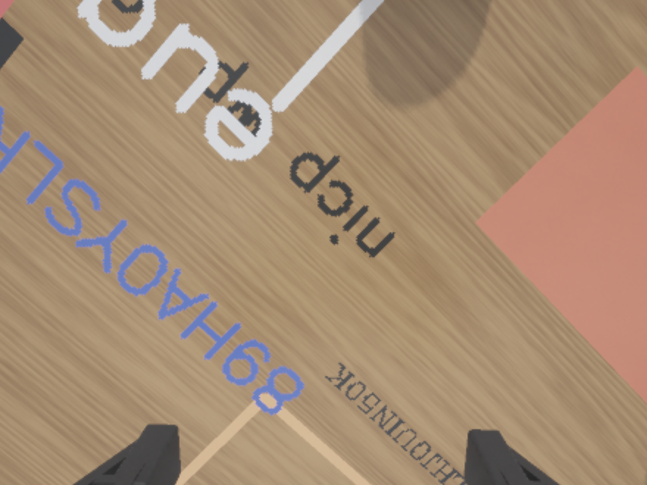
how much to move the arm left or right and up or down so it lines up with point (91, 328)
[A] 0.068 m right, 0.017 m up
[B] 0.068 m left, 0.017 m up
[B]
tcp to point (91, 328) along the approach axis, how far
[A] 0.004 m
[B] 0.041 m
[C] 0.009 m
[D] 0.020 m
[B]
